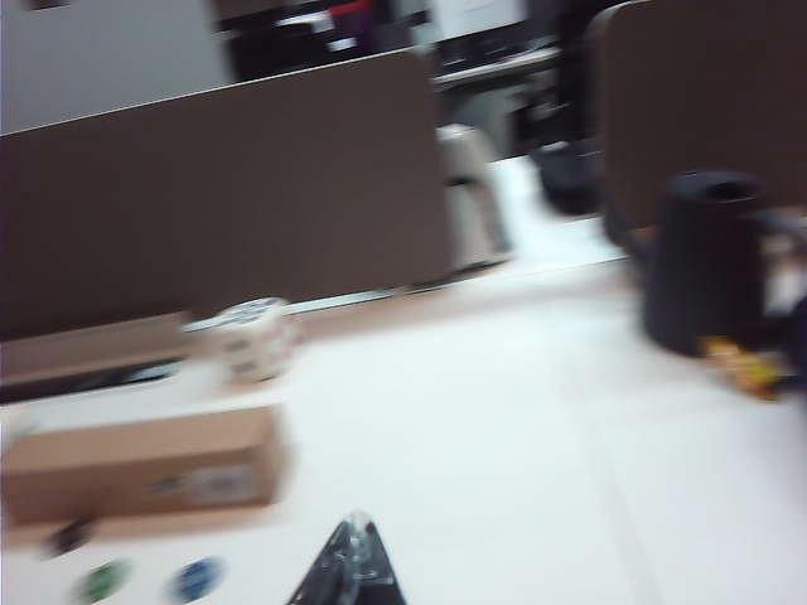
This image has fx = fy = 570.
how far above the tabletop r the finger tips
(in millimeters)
I'd estimate 309mm.
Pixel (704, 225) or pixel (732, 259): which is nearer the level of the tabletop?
Pixel (732, 259) is lower.
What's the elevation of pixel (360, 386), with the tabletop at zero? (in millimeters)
Its height is 0mm.
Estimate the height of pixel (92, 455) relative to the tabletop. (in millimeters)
It's 67mm up.
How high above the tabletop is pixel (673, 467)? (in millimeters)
Its height is 0mm.
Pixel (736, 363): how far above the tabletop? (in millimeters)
Its height is 17mm.
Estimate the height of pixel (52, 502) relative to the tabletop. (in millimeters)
Its height is 29mm.
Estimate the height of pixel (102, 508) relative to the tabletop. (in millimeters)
It's 16mm up.
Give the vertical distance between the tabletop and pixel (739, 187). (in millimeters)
Its height is 162mm.
